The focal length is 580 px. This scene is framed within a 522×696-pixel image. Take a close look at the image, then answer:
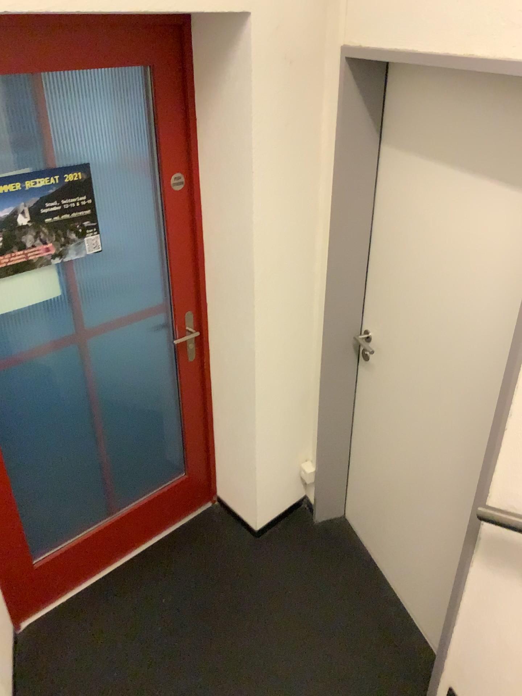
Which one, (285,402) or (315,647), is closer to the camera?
(315,647)

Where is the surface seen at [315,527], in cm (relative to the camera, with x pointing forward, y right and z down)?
(272, 26, 88)

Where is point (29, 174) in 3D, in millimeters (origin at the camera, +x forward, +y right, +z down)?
(1733, -690, -499)

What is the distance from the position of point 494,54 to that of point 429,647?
1942 mm

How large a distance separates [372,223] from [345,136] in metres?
0.33

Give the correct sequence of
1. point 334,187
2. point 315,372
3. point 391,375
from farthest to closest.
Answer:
point 315,372, point 391,375, point 334,187

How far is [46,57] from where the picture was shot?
63.7 inches

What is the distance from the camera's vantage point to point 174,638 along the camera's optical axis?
223cm

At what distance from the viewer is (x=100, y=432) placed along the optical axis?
2.29m

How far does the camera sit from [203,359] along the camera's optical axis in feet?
7.91

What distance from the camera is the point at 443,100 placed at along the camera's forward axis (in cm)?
160

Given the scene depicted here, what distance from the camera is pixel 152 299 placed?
2227 mm

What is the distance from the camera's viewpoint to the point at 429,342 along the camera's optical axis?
6.12 feet

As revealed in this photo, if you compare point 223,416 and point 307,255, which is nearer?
point 307,255

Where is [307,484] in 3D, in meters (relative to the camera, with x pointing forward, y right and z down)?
(2.77, 0.23, 0.69)

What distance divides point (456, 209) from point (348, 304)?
68cm

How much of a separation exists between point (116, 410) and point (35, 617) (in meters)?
0.89

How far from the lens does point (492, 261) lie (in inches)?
60.4

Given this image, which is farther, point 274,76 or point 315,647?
point 315,647

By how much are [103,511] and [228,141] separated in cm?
162

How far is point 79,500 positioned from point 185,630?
67cm

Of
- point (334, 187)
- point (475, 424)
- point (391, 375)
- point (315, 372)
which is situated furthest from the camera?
point (315, 372)

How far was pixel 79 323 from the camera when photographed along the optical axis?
2039mm
